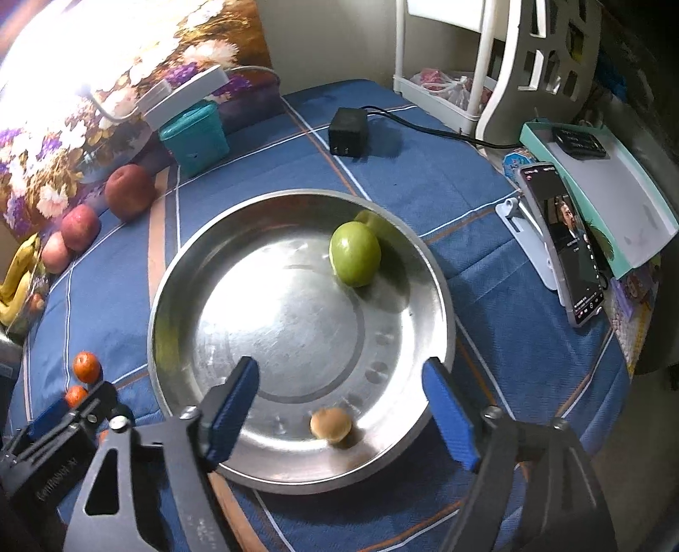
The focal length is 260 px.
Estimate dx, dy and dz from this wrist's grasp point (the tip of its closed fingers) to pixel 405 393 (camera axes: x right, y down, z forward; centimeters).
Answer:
(4.5, 3.4, 3.7)

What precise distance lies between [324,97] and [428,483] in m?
0.54

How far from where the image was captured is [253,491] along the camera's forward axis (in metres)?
0.15

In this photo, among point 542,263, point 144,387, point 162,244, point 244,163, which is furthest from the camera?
point 244,163

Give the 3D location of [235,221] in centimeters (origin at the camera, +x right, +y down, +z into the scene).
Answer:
(-9.4, -6.5, 21.9)

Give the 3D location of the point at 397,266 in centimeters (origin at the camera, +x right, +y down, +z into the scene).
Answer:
(4.7, -2.0, 20.5)

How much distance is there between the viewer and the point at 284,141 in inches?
12.14

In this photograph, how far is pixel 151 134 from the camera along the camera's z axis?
0.879 ft

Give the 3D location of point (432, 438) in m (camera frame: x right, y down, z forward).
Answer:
(0.069, 0.108, 0.160)

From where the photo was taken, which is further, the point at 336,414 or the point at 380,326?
the point at 380,326

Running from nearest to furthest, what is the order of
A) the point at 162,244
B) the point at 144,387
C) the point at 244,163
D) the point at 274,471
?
the point at 274,471 → the point at 144,387 → the point at 162,244 → the point at 244,163

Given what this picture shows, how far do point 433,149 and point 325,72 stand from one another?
29.8 cm

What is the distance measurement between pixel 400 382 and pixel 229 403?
0.432 ft

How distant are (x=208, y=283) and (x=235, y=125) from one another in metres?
0.28

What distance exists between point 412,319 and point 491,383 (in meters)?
0.09

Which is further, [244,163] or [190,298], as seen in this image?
[244,163]

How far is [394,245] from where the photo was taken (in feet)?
0.67

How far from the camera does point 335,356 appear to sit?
0.631 ft

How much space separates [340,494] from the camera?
0.482 feet

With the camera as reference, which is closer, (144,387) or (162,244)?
(144,387)

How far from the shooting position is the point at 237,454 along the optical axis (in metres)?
0.15

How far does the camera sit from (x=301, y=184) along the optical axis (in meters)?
0.27

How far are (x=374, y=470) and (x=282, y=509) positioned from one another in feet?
0.28

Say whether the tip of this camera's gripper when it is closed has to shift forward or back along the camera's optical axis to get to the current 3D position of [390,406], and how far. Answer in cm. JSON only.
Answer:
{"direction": "forward", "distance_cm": 3.8}

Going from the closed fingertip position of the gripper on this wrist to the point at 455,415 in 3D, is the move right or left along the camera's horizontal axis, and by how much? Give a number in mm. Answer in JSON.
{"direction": "right", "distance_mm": 38}

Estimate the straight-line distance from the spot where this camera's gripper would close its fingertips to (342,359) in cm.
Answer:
6.3

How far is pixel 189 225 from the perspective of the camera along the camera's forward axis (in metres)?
0.26
